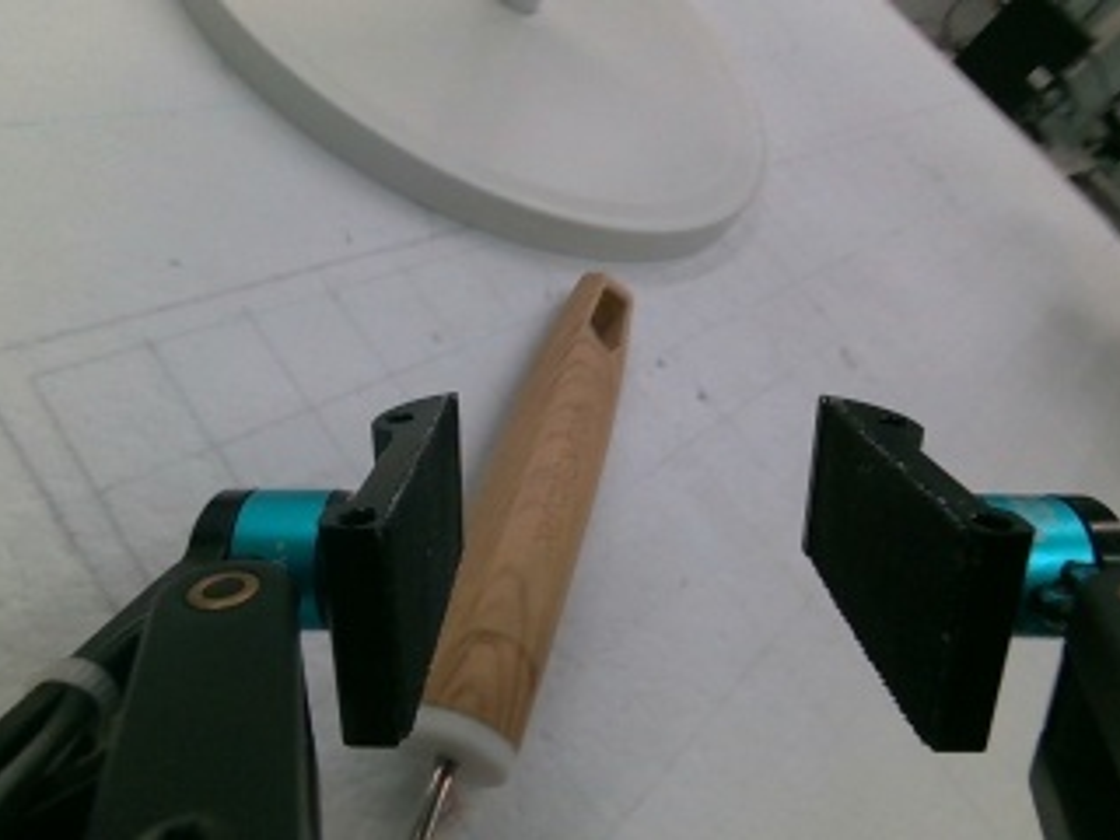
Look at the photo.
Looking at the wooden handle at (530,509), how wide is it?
Looks like 2.2 cm.
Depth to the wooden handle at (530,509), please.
14.0 cm or so.
